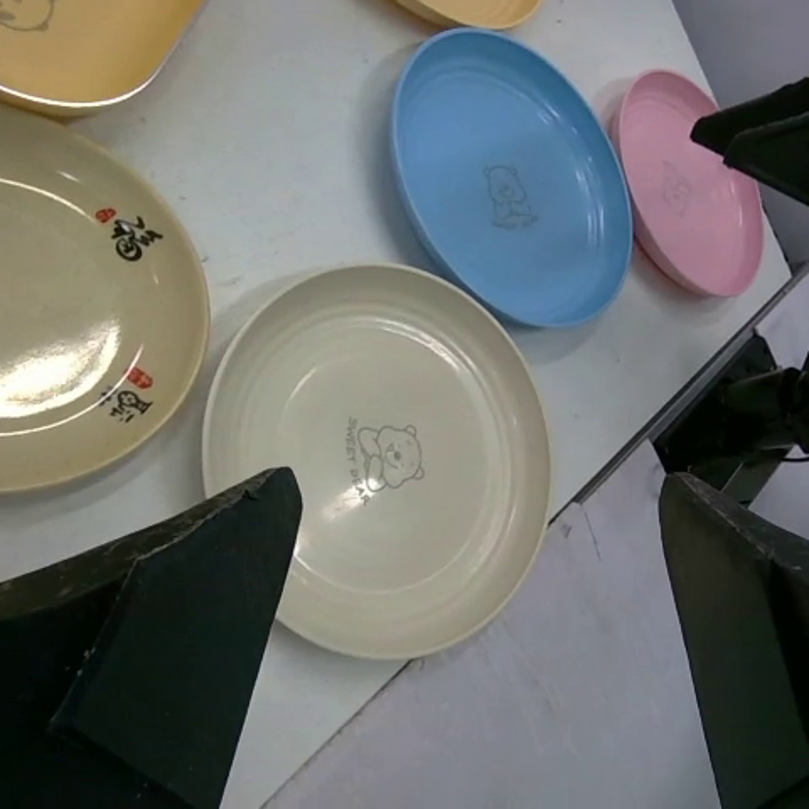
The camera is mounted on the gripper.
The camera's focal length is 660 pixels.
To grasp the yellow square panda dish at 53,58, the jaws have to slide left.
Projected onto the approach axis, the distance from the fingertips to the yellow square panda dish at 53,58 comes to 0.214 metres.
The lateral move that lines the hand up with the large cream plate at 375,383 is 0.062 metres to the left.
